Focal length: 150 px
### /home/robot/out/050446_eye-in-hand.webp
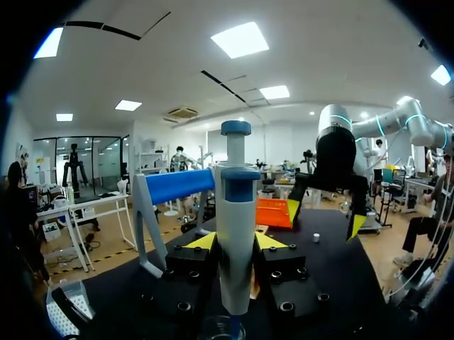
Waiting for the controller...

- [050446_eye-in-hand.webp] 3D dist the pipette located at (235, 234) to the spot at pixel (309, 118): 5.45 m
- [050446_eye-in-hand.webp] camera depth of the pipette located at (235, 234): 0.09 m
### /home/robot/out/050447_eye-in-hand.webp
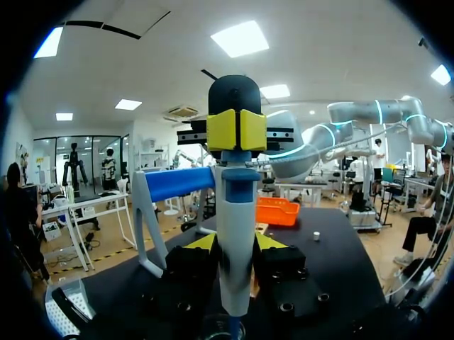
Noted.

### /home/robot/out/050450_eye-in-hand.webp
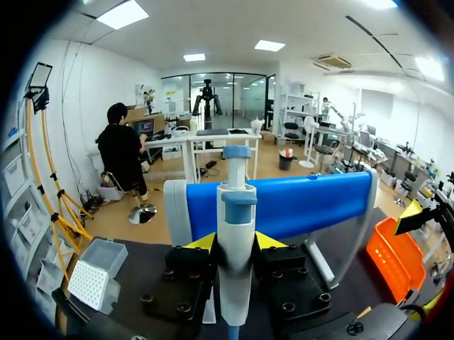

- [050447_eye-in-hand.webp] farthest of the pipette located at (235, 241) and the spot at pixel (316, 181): the spot at pixel (316, 181)
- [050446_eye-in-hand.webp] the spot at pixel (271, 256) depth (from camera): 0.08 m
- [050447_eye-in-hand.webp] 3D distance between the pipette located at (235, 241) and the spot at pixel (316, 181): 1.97 m
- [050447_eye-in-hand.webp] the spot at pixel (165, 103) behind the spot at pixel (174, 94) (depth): 0.43 m
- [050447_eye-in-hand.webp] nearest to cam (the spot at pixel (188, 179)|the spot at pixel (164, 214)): the spot at pixel (188, 179)
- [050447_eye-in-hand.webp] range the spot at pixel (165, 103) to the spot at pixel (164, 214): 2.71 m
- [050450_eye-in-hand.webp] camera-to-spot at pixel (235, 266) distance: 0.09 m
